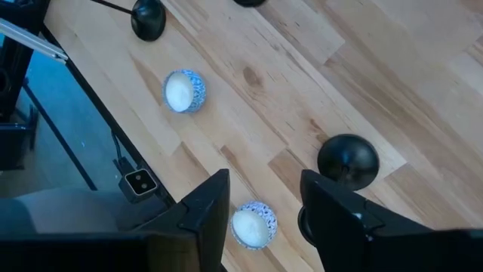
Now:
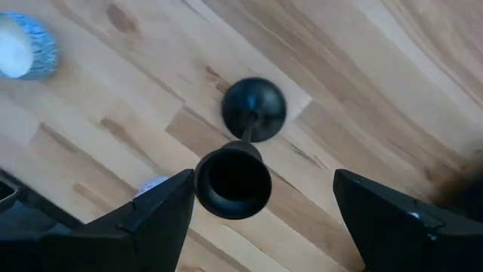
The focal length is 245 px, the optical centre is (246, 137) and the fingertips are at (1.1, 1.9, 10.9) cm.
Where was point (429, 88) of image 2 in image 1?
out of view
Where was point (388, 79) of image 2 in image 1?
out of view
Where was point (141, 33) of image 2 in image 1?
[264, 88]
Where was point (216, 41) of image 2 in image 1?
[323, 100]
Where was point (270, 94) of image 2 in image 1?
[364, 151]
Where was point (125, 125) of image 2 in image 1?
[237, 154]
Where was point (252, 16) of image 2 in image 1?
[358, 85]
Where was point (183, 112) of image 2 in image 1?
[285, 152]
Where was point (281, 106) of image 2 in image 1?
[374, 164]
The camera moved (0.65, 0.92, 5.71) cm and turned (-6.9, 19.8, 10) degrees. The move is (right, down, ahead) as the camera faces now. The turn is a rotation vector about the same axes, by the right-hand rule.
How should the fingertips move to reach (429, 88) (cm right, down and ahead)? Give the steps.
Same point in image 1: out of view, so can't triangulate
Depth by eye ≈ 24.8 cm
Right of the camera ≈ 18.7 cm
Down from the camera ≈ -5.0 cm
Offset = (right, down, depth) - fingertips = (18.7, -5.0, 24.8) - (1.1, 1.9, 10.9) = (17.6, -6.9, 13.9) cm
Between the fingers? no
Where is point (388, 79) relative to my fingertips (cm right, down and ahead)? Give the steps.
Same point in image 1: out of view, so can't triangulate
Depth by eye ≈ 24.8 cm
Right of the camera = (x - centre x) × depth / focal length = (388 - 246) × 24.8 / 245 = 14.4 cm
Down from the camera = (y - centre y) × depth / focal length = (79 - 137) × 24.8 / 245 = -5.9 cm
Offset = (right, down, depth) - fingertips = (14.4, -5.9, 24.8) - (1.1, 1.9, 10.9) = (13.3, -7.8, 13.9) cm
Between the fingers? no
